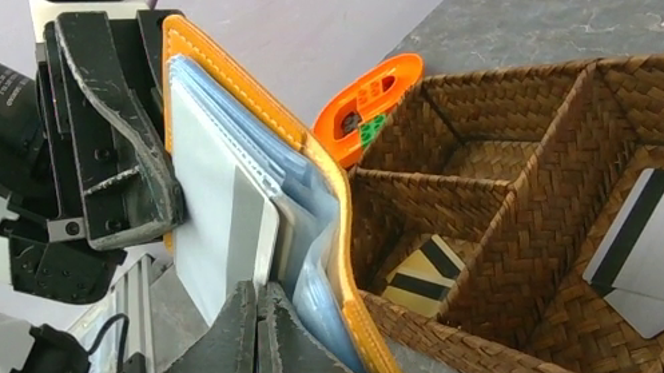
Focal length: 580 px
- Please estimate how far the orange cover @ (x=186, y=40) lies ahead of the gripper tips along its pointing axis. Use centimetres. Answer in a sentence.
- Only counting the approach direction, the orange cover @ (x=186, y=40) is forward of the fingertip plane by 5.0 centimetres.
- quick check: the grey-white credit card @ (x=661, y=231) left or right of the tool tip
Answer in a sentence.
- To center on the grey-white credit card @ (x=661, y=231), the arm must translate right.
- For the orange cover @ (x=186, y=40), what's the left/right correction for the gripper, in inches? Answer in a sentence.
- Seen from the wrist camera, the orange cover @ (x=186, y=40) is offset from the fingertips by 0.7 inches to the left.
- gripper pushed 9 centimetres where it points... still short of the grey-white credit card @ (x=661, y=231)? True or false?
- True.
